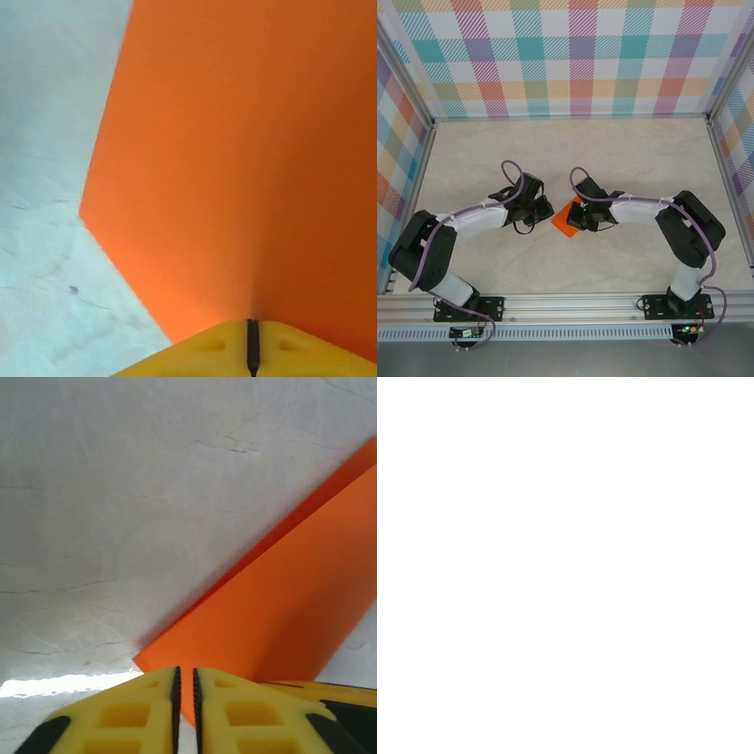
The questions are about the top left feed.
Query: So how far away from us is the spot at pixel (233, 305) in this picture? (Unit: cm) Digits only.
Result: 9.9
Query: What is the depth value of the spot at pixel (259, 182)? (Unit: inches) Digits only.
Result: 3.4
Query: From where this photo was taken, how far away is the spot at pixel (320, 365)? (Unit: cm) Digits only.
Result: 7.0
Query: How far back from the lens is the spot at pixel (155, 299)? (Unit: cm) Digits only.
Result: 11.9
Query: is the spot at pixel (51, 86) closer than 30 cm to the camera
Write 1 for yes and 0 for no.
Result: 1
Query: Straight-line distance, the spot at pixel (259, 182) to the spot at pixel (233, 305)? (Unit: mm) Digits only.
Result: 30
